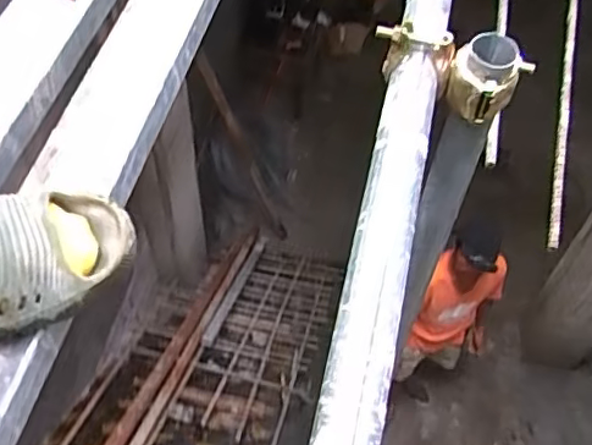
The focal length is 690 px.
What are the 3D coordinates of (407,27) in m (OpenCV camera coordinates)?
(0.107, -0.188, 0.665)

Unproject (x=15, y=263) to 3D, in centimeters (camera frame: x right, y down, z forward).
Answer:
(-19.5, 2.8, 48.1)

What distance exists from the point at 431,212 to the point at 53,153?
1.473 ft

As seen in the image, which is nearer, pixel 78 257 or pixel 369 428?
pixel 369 428

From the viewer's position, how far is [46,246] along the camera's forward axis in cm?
49.4

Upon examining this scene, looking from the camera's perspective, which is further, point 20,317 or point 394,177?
point 394,177

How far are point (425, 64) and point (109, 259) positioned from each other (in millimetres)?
354

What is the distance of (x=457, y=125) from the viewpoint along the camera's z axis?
72.0cm

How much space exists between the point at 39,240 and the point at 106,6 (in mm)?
367

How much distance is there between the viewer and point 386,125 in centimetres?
62.8

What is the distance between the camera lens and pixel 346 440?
45.3 cm

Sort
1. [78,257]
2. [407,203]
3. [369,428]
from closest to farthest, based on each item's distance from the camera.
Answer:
[369,428]
[78,257]
[407,203]

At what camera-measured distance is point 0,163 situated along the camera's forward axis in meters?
0.63

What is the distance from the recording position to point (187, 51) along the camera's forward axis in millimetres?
724

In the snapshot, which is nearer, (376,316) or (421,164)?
(376,316)

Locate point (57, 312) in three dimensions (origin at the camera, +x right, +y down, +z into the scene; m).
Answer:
(-0.168, 0.064, 0.489)

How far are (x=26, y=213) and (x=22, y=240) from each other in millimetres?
25

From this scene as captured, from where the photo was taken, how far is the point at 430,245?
885 millimetres

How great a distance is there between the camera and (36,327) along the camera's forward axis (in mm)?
500

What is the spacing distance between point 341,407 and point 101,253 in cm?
20.8

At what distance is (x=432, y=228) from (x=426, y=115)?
25.5cm

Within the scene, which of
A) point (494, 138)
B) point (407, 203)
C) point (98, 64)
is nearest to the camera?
point (407, 203)

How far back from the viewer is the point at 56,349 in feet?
1.77
